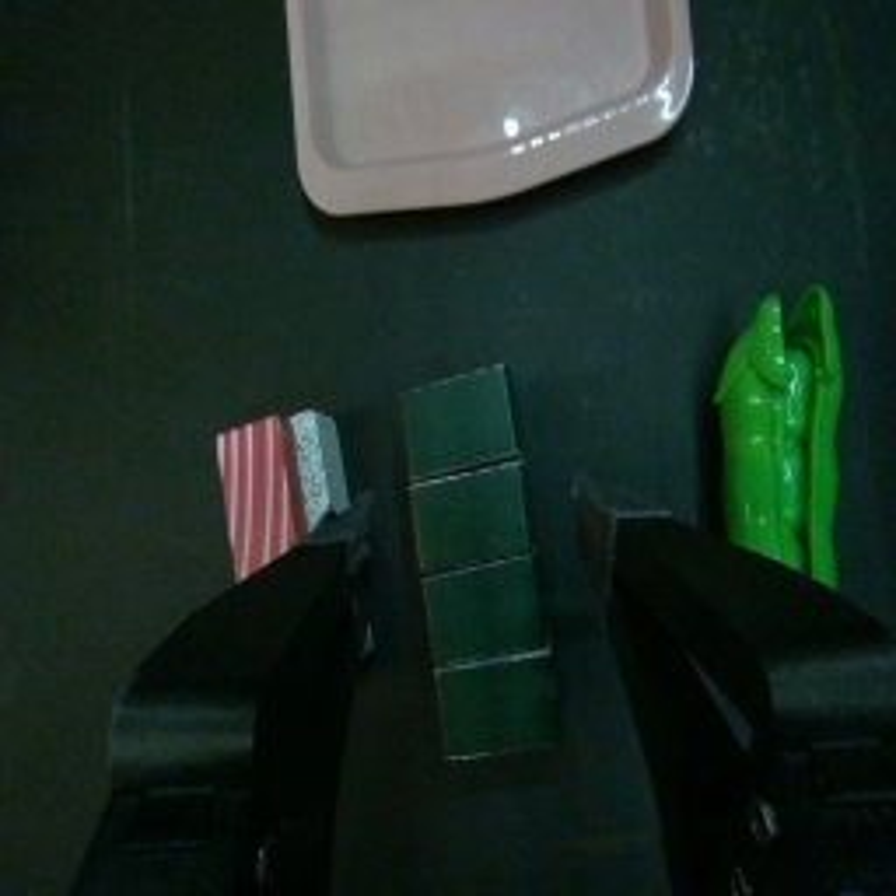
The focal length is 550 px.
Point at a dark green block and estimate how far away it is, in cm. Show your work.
Pixel: (463, 421)
Endpoints: (408, 434), (510, 411)
Apparent size = sqrt((510 - 408)^2 + (434 - 411)^2) = 105 px
True size: about 3.5 cm
Distance = focal length * true size / apparent size = 550 * 3.5 / 105 = 18.3 cm
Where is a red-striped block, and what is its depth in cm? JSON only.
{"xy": [267, 519], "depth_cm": 19.7}
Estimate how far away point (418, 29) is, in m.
0.237
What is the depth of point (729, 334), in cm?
20.4
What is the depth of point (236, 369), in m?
0.237
